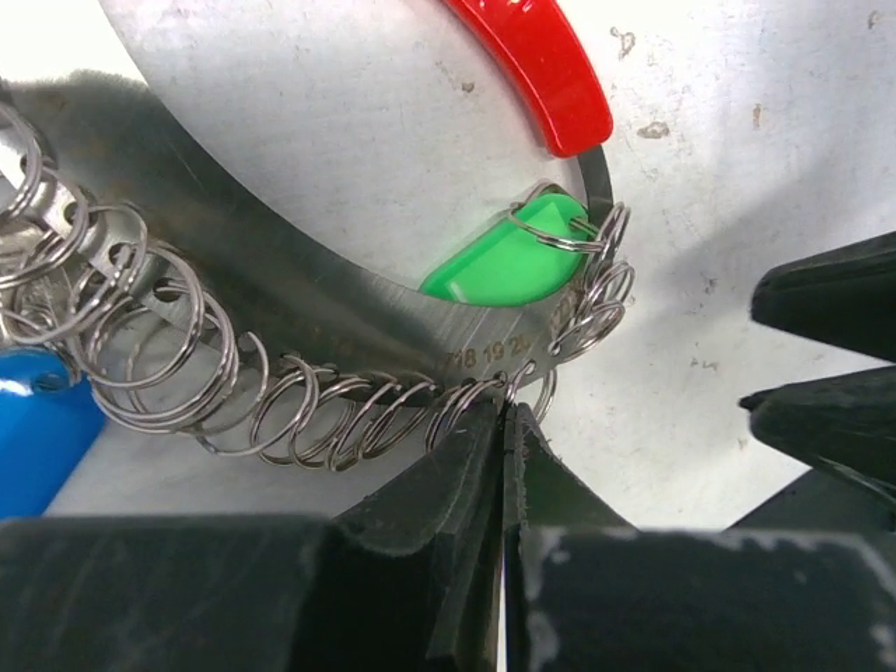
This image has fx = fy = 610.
<question>When the green key seen at (507, 272) is moved over to the coil seen at (58, 307), does it end up farther from the camera or closer to it?
A. farther B. closer</question>
<answer>B</answer>
<question>Is the axis the gripper points along within 0.01 metres of the green key seen at (507, 272)?
A. Yes B. No</question>
<answer>B</answer>
<question>What direction should the gripper shift laterally to get closer to the coil seen at (58, 307)?
A. right B. left</question>
<answer>B</answer>
